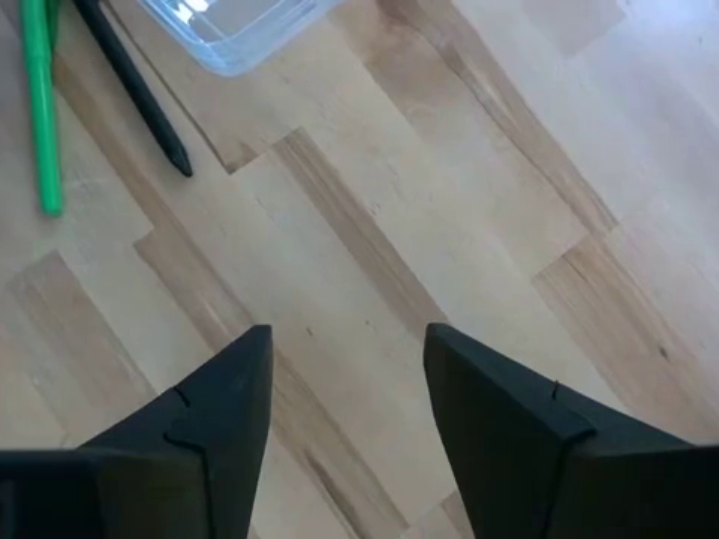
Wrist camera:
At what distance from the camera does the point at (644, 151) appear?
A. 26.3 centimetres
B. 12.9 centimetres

A. 26.3 centimetres

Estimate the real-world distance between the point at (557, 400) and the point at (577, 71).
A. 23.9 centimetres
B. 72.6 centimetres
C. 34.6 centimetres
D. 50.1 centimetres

A. 23.9 centimetres

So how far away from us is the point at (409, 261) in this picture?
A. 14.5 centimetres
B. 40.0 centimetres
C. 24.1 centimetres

C. 24.1 centimetres

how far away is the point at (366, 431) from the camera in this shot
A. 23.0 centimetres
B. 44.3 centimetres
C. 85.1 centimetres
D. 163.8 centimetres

A. 23.0 centimetres

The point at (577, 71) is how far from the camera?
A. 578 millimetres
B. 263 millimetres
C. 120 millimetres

B. 263 millimetres

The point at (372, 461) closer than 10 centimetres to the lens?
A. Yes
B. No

B. No

